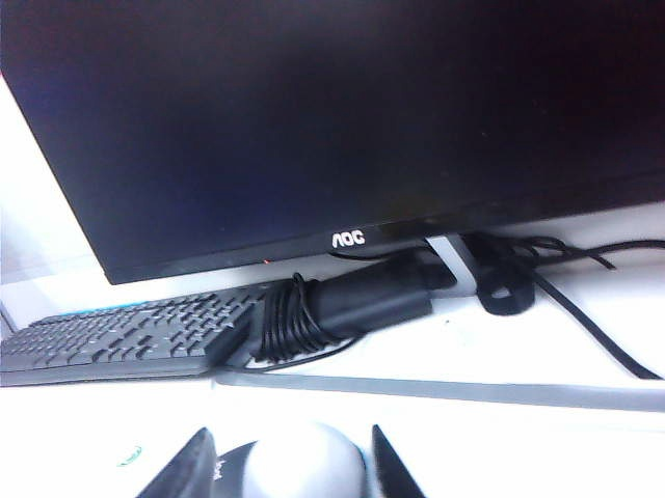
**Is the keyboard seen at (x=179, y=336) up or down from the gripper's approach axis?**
Down

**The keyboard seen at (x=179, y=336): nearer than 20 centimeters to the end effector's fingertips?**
Nope

